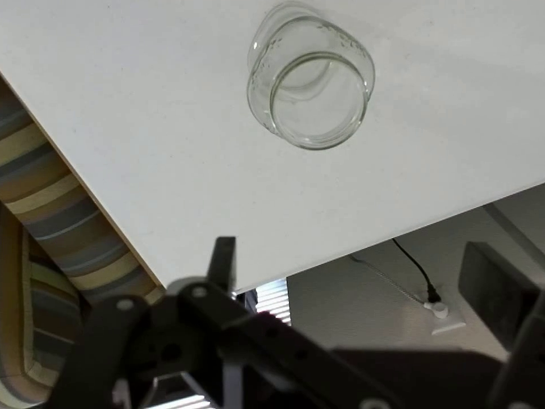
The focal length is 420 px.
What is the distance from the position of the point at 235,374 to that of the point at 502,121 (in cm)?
44.3

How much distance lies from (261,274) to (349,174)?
0.175 meters

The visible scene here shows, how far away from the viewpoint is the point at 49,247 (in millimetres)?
567

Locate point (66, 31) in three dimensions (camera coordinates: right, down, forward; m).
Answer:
(-0.187, -0.157, 0.381)

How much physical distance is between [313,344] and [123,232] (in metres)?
0.451

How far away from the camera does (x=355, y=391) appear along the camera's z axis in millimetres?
73

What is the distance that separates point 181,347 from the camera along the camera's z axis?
11.3cm

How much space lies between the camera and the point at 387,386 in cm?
8.2

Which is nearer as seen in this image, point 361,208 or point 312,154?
point 312,154

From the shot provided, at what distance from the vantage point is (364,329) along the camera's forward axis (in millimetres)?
903

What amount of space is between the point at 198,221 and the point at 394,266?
58.0cm

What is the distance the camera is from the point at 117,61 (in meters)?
0.396

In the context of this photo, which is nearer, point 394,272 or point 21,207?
point 21,207

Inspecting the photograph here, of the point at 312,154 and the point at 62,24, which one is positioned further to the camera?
the point at 312,154

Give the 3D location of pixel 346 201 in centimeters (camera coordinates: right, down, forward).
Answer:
(8.5, -0.4, 48.3)

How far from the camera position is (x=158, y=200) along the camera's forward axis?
0.476 m

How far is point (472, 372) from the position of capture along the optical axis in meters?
0.089

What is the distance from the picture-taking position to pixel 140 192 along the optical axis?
18.51 inches

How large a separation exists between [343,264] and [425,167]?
20.96 inches

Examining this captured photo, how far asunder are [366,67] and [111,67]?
244mm

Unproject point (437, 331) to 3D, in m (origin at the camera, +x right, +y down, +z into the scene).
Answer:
(0.344, 0.264, 0.863)

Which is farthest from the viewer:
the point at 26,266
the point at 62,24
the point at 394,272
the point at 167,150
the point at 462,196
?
the point at 394,272

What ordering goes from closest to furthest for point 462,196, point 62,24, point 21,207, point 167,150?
point 62,24
point 167,150
point 462,196
point 21,207
